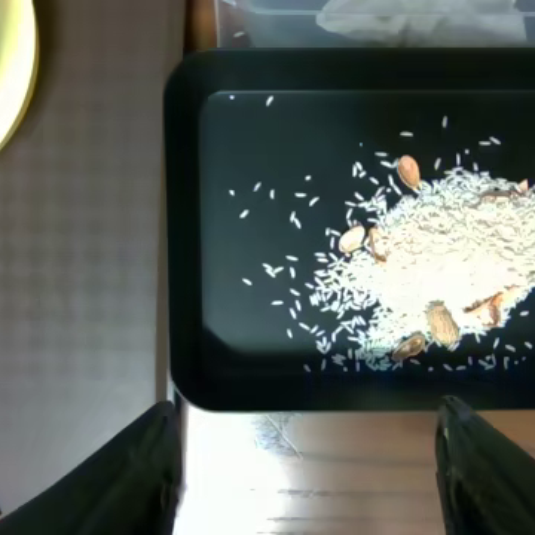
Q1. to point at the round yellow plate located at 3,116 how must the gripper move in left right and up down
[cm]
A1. Left by 16.7 centimeters and up by 3.6 centimeters.

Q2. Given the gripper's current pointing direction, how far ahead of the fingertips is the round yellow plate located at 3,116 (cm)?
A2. 20.5 centimeters.

